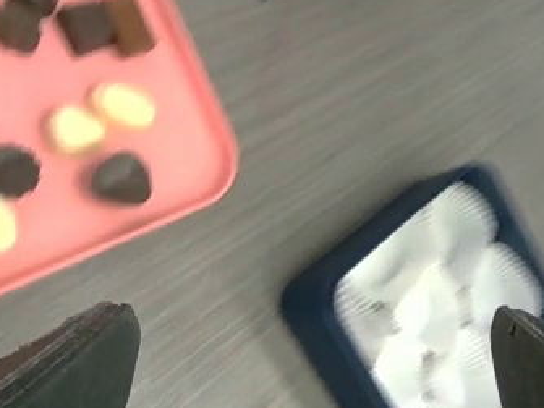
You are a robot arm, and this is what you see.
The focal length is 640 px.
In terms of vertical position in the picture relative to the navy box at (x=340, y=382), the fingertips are further up.
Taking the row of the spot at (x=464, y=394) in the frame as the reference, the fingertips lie above it.
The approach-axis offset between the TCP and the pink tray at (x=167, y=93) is 24.1 centimeters.
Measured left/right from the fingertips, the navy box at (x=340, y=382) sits 1.3 centimeters right.
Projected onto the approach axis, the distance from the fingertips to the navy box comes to 11.1 centimeters.
